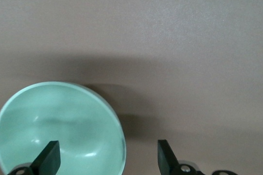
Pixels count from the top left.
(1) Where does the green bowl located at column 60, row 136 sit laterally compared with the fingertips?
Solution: 0.065 m to the left
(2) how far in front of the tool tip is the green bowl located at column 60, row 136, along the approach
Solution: Approximately 0.068 m
